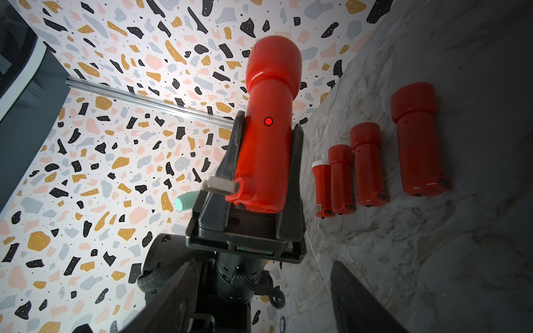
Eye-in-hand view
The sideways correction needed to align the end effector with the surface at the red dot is 3 mm right.
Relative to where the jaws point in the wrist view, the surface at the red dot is 57 mm up.
